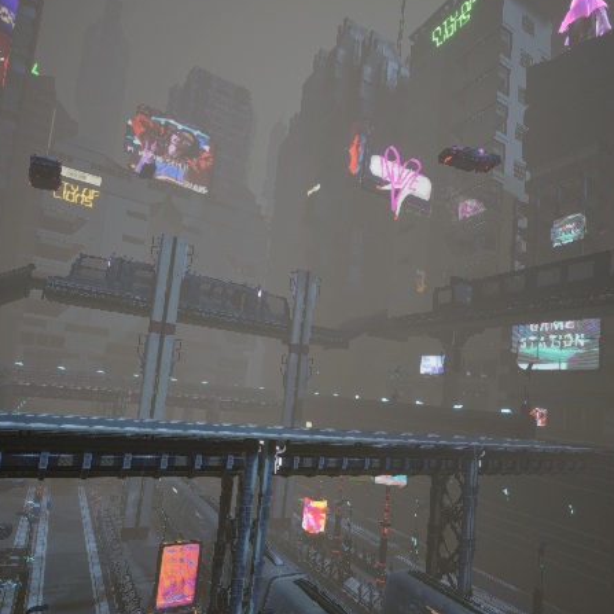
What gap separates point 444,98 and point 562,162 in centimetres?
3257

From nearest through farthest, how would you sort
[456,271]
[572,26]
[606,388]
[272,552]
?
[272,552] → [606,388] → [572,26] → [456,271]

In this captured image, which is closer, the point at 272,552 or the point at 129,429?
the point at 129,429

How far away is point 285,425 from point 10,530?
985 inches

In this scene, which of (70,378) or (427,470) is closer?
(427,470)

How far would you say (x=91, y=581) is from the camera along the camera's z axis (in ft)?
93.3

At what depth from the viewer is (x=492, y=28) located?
234ft

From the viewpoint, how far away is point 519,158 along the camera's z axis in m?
68.6

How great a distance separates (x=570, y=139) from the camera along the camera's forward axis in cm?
5070

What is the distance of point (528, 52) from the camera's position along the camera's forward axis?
7237 cm

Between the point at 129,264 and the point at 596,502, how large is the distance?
139 feet

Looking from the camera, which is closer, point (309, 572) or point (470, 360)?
point (309, 572)

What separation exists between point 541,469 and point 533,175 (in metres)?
40.1

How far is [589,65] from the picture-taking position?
51.0 meters

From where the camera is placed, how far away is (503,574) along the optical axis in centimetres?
3464

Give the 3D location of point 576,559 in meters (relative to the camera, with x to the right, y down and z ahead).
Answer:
(19.88, 18.68, 29.91)

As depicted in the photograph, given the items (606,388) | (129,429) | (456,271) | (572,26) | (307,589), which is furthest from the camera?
(456,271)

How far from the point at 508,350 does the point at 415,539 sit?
25.0 m

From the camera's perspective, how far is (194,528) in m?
34.6

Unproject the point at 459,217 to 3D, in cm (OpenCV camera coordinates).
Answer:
(2400, -1349, 6987)

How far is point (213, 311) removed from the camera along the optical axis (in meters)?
43.9

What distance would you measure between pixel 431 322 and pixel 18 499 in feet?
160

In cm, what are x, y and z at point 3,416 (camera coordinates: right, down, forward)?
(-1130, 420, 1643)
